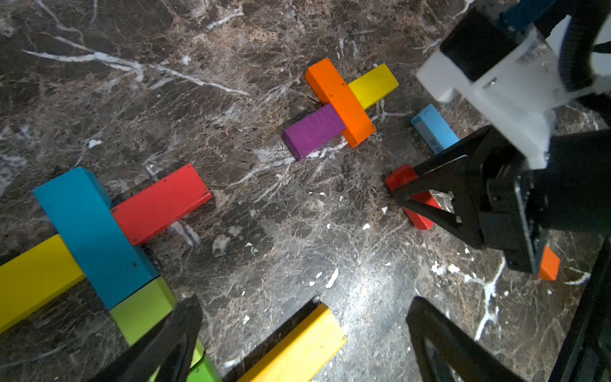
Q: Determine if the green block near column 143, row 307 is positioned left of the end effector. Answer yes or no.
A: yes
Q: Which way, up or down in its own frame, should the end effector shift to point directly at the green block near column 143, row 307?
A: down
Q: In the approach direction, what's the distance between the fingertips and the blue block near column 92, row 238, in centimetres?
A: 5.0 cm
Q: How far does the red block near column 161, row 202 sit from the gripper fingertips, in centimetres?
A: 12.6 cm
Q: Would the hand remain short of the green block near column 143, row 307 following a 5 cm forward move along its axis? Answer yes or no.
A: no
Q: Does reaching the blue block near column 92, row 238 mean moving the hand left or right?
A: left
